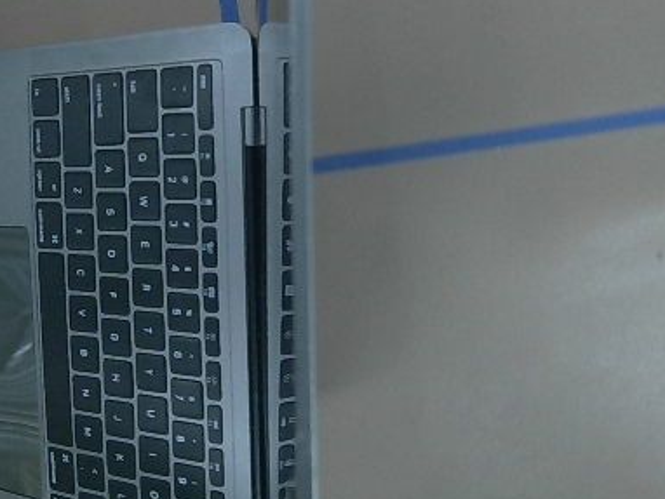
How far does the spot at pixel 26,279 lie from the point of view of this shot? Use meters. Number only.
0.369
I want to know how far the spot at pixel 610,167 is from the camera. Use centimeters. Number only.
50.8
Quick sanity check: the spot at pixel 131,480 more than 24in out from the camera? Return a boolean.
False
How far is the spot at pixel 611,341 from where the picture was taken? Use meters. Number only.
0.531
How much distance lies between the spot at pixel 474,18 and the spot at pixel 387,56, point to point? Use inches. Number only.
2.1
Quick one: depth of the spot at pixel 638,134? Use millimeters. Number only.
508
